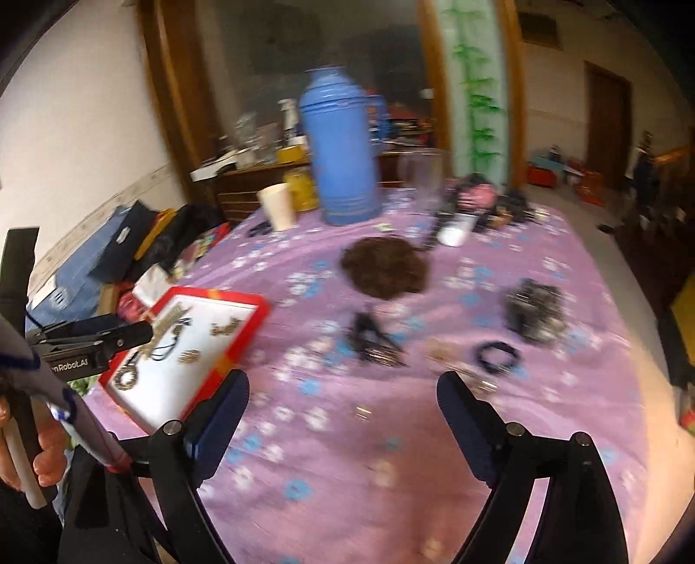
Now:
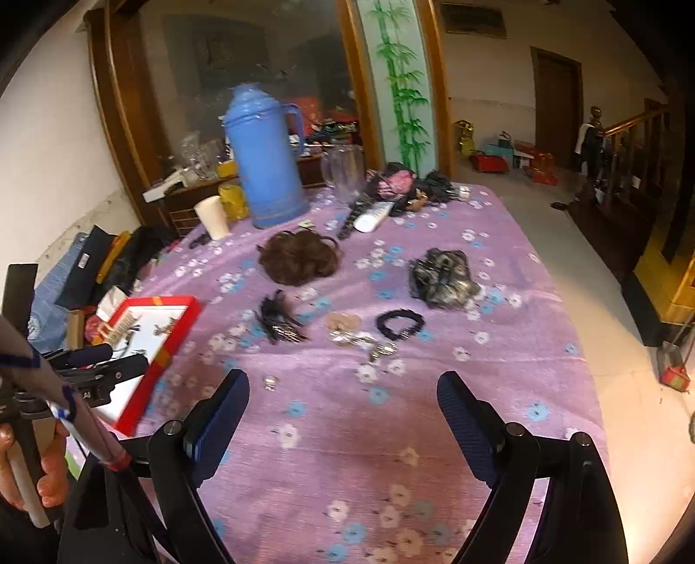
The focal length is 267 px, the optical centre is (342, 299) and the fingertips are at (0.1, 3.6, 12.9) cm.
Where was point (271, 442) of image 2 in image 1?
[366, 479]
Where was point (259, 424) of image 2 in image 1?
[350, 459]
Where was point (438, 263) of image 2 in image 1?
[536, 297]
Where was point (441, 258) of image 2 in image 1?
[539, 292]
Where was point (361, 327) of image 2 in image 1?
[460, 357]
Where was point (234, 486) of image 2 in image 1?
[317, 523]
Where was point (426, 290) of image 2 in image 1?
[522, 323]
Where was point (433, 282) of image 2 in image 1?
[530, 317]
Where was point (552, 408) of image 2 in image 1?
[618, 452]
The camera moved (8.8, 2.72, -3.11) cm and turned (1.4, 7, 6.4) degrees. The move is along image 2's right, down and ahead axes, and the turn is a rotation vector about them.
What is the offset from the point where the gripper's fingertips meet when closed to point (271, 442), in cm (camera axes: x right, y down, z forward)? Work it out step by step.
Same point in image 1: (366, 479)
Lens distortion: too large to triangulate
Estimated depth ~ 24.1 cm
Right of the camera ~ -7.4 cm
Down from the camera ~ 14.8 cm
Offset = (right, down, depth) - fingertips = (-7.4, 14.8, 24.1) - (0.1, 3.6, 12.9) = (-7.5, 11.2, 11.2) cm
Is that point where the fingertips would close? no
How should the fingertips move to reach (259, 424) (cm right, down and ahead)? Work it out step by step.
Same point in image 1: (350, 459)
Lens distortion: too large to triangulate
Estimated depth ~ 25.8 cm
Right of the camera ~ -9.0 cm
Down from the camera ~ 13.7 cm
Offset = (right, down, depth) - fingertips = (-9.0, 13.7, 25.8) - (0.1, 3.6, 12.9) = (-9.1, 10.1, 12.9) cm
Is that point where the fingertips would close? no
